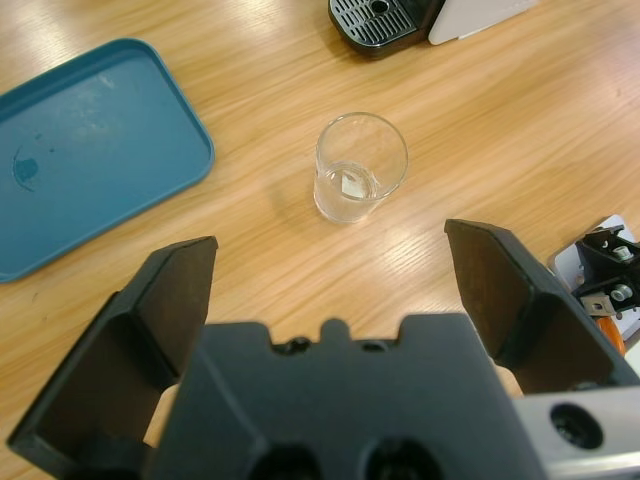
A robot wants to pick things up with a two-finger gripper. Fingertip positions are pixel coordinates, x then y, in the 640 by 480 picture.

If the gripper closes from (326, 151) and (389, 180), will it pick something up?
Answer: No

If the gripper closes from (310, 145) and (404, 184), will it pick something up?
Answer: Yes

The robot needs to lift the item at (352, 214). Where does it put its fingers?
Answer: [[310, 141], [404, 190]]

